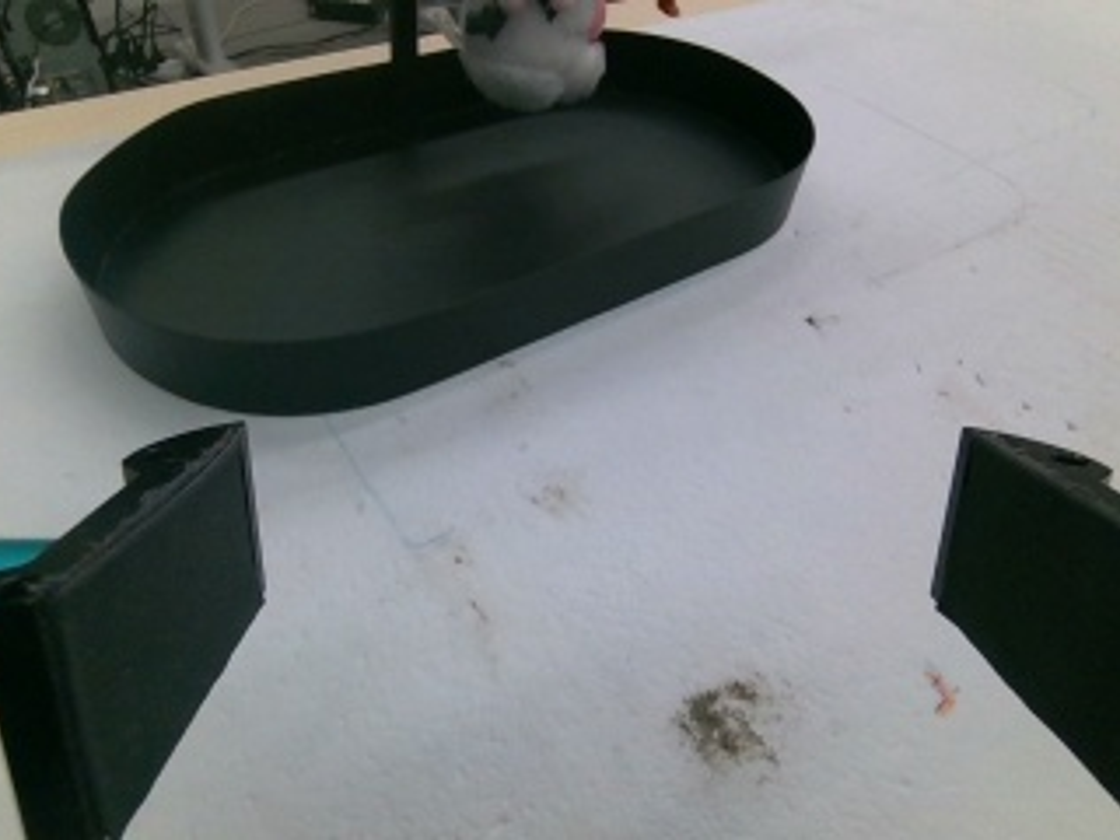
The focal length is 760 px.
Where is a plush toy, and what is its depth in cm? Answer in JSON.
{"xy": [530, 43], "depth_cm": 30.4}
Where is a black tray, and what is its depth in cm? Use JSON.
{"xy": [348, 229], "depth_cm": 29.6}
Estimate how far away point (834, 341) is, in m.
0.272
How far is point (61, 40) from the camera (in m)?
1.336
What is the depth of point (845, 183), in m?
0.348
